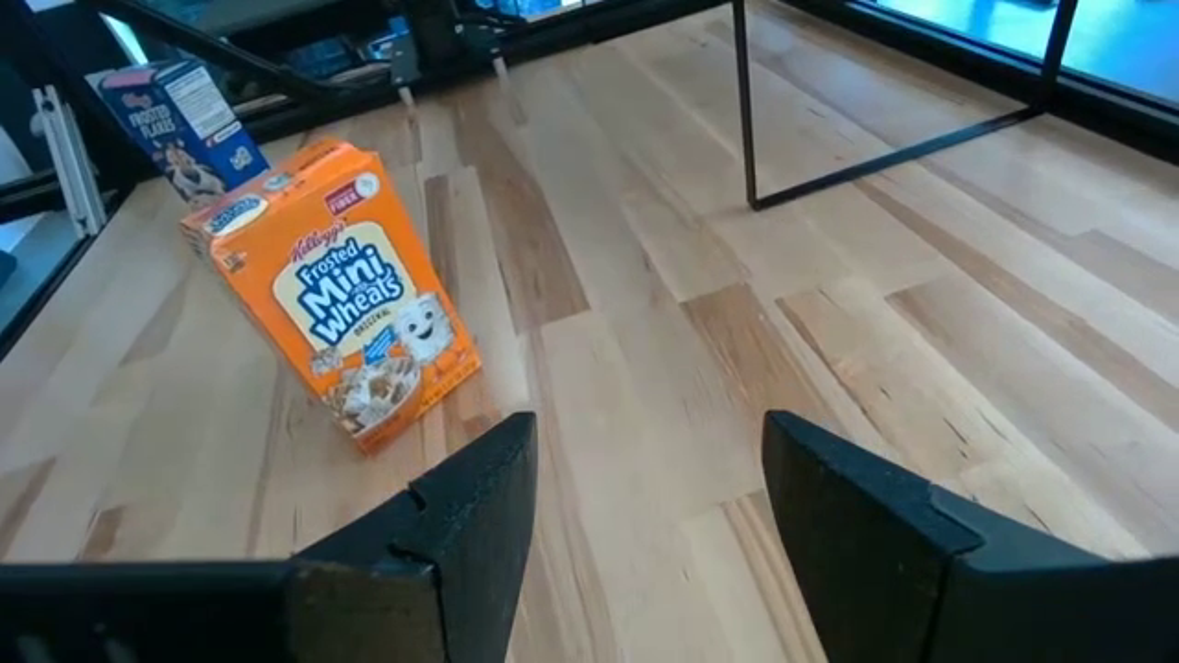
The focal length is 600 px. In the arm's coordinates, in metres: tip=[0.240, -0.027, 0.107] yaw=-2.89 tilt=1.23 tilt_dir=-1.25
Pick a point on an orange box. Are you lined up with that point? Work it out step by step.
Orange box: at (308, 242)
Spot straight below the gripper: below the image
Gap right in the image: about -0.129 m
Gap up in the image: about 0.128 m
Image right, in the arm's axes = (cos(yaw), sin(yaw)) = (cos(-2.89), sin(-2.89)) = (-0.969, -0.249)
Image up, in the arm's axes = (-sin(yaw), cos(yaw)) = (0.249, -0.969)
Move = gap right * image right + gap up * image up = -0.129 * (-0.969, -0.249) + 0.128 * (0.249, -0.969) = (0.157, -0.092) m
New position = tip + move = (0.240, -0.027) + (0.157, -0.092) = (0.397, -0.119) m
Distance to move = sqrt(0.157^2 + (-0.092)^2) = 0.182 m
Lined up (within 0.02 m)? 0.182 >= 0.02, so no
